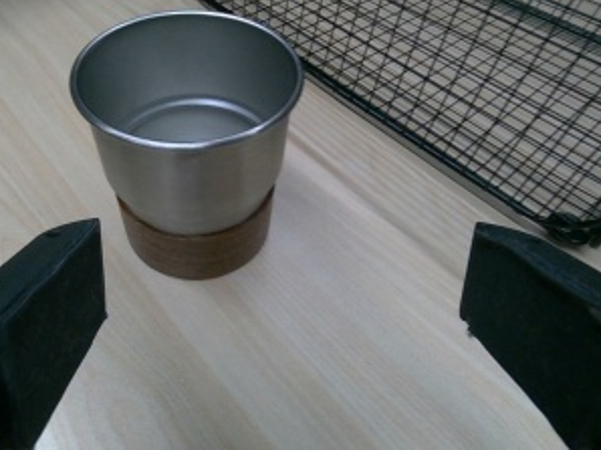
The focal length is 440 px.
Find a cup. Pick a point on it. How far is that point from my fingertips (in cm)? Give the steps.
Where the fingertips would meet: pixel (274, 233), depth ≈ 11.2 cm
Cup: pixel (188, 77), depth ≈ 19.2 cm
Ahead = object depth − fingertip depth = 19.2 − 11.2 = 8.0 cm
Right of the fingertips ≈ -3.1 cm
Down from the fingertips ≈ -6.3 cm
Total distance = √(ahead² + right² + down²) = √(8.0² + (-3.1)² + (-6.3)²) = 10.6 cm
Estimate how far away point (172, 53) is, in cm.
18.2
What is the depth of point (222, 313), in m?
0.18
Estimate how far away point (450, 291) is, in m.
0.19
